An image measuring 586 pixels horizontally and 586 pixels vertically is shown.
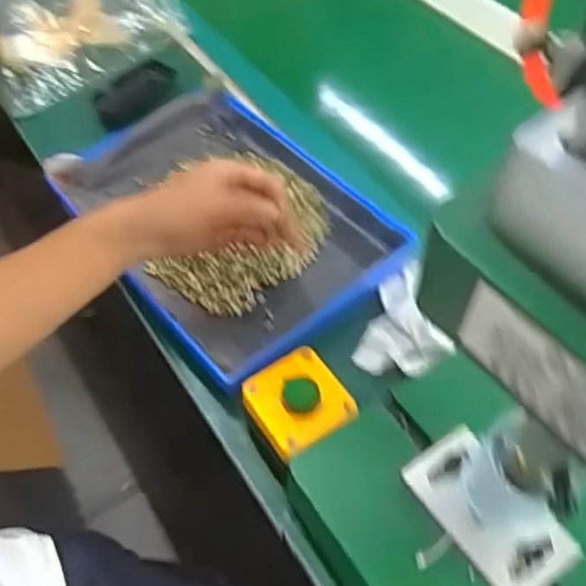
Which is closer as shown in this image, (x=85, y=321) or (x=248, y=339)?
(x=248, y=339)

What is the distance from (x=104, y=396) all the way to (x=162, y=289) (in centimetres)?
79.7

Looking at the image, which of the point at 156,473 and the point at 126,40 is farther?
the point at 156,473

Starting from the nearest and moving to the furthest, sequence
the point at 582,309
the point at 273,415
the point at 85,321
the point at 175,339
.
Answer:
the point at 582,309
the point at 273,415
the point at 175,339
the point at 85,321

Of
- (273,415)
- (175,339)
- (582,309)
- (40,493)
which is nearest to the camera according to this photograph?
(582,309)

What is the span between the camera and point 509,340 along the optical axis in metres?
0.201

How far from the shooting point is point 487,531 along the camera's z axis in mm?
414

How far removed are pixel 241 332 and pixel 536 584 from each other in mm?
301

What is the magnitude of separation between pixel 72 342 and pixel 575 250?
125.3 cm

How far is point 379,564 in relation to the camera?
419 mm

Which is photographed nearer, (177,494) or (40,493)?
(40,493)

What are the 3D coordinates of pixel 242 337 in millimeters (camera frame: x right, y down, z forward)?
(-48, 41, 585)

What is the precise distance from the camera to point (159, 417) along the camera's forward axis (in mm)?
1339

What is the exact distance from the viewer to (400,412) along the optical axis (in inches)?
19.27

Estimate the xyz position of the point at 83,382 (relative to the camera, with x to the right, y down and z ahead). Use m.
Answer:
(-0.446, 0.189, 1.303)

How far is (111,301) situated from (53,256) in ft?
2.656

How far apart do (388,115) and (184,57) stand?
168.7 cm

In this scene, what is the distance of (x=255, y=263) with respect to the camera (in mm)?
613

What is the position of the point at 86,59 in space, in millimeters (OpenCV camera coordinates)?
(-270, -305, 792)

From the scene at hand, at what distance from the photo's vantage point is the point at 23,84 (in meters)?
0.764

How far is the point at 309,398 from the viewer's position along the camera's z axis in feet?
1.577

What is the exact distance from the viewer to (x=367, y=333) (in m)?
0.584

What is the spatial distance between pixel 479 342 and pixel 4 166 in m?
1.552
